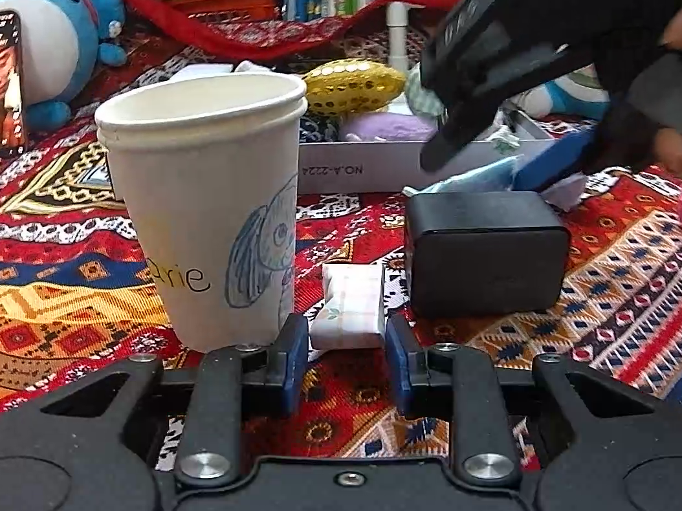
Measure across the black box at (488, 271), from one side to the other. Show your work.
Actual span ~ 5.3 cm
Edges: (485, 193), (491, 316)
Apparent span = sqrt((491 - 485)**2 + (316 - 193)**2) = 123 px
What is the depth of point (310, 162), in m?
0.291
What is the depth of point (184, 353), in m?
0.177
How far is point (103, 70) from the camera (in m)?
0.551
